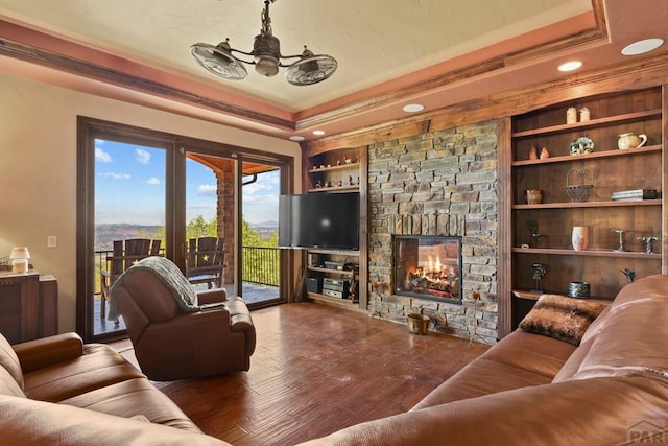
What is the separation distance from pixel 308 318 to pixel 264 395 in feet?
6.82

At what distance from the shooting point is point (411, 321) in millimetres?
3928

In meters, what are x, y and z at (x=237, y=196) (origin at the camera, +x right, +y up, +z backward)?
(-1.43, 0.39, -4.82)

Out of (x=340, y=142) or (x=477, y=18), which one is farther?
(x=340, y=142)

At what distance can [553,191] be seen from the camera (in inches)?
136

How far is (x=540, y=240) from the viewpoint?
353cm

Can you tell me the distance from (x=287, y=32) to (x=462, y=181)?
8.05 feet

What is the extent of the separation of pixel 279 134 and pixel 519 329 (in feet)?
13.3

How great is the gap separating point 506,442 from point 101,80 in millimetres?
3958

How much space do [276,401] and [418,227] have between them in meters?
2.68

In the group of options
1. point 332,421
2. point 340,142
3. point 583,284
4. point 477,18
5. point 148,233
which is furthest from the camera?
point 340,142

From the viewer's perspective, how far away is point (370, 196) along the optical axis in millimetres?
4699

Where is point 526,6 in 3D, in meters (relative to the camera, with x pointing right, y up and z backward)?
(1.46, 1.64, -2.46)

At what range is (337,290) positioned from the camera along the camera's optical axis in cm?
510

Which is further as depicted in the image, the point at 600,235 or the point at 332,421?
the point at 600,235

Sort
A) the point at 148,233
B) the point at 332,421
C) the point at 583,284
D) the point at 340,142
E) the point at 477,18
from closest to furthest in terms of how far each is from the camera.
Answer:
the point at 332,421
the point at 477,18
the point at 583,284
the point at 148,233
the point at 340,142

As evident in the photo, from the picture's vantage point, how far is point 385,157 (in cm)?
452

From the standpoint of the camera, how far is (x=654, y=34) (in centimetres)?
235

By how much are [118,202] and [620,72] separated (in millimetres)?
5216

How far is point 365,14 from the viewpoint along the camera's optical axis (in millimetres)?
2559

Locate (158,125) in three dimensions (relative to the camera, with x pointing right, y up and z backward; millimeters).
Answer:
(-2129, 1175, -3928)

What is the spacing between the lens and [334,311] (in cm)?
487

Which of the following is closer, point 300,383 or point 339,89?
point 300,383
